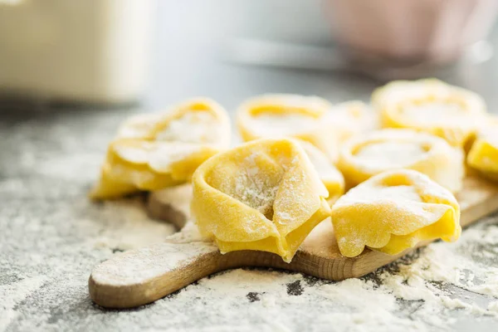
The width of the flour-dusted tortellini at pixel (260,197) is 4.2 centimetres.
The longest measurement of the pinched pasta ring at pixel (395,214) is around 3.9 centimetres.
